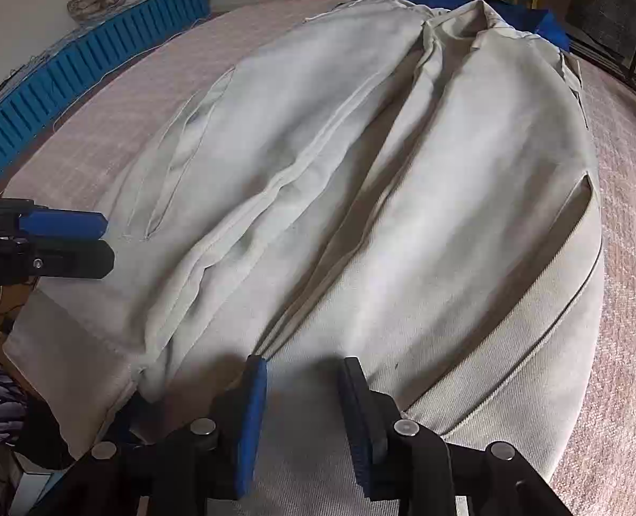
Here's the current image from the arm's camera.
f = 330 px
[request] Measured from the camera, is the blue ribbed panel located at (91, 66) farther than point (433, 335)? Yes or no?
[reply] yes
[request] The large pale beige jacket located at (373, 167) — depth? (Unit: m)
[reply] around 0.165 m
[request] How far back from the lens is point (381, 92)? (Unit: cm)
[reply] around 20.3 cm
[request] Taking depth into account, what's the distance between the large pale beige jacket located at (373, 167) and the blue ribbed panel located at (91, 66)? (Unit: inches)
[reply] around 70.8 in
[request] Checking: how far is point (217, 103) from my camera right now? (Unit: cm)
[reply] around 21.0 cm
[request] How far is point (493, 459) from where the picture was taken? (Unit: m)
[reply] around 0.061 m
